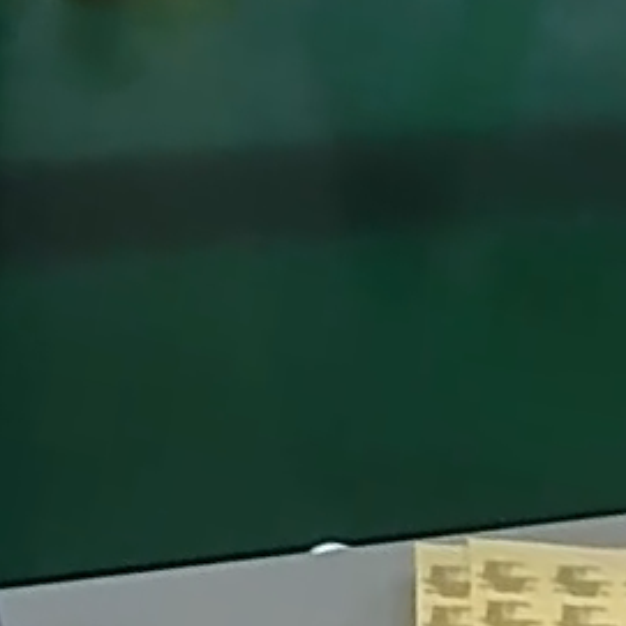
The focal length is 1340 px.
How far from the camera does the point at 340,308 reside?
0.546m

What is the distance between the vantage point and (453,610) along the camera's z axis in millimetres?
404

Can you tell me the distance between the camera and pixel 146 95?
697 mm

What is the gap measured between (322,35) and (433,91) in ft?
0.247

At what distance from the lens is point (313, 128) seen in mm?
638

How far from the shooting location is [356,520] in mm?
526

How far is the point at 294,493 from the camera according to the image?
1.738 feet

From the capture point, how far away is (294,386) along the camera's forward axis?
21.20 inches

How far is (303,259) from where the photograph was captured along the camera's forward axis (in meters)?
0.557

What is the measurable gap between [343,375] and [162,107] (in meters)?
0.207

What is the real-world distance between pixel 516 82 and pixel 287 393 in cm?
34.6

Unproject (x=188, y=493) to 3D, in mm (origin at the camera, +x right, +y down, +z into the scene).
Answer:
(-50, 71, 550)

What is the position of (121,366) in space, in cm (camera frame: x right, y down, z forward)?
(-8.1, 2.2, 57.3)

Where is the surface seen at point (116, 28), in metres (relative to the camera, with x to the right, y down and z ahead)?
(-0.118, -0.170, 0.789)

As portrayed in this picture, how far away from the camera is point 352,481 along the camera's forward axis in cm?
52.9
